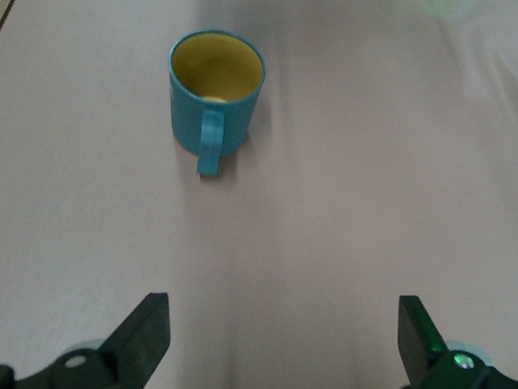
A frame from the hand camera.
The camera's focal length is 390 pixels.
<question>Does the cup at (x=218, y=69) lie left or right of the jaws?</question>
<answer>left</answer>
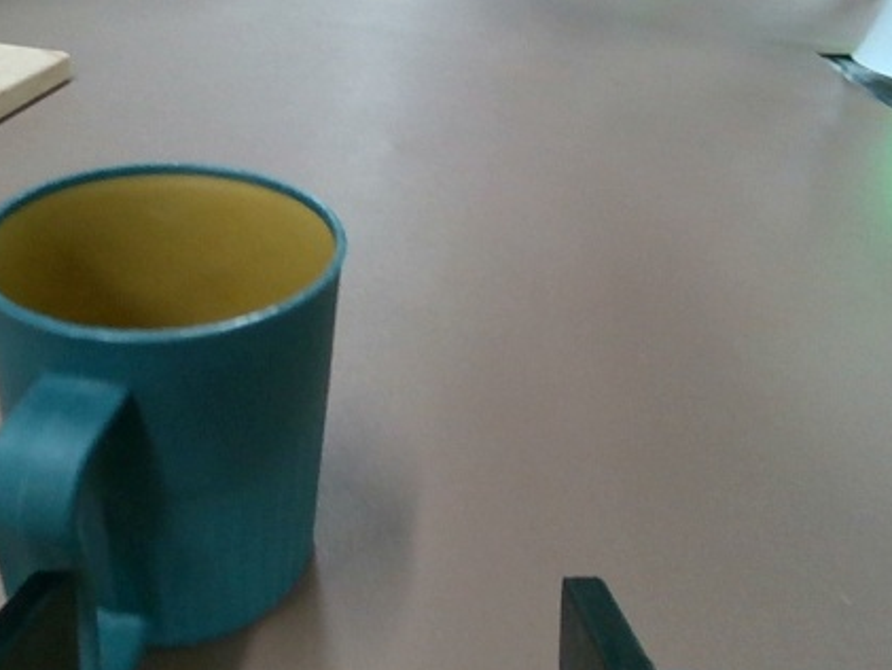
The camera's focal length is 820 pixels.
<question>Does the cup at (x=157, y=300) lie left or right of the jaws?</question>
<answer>left</answer>
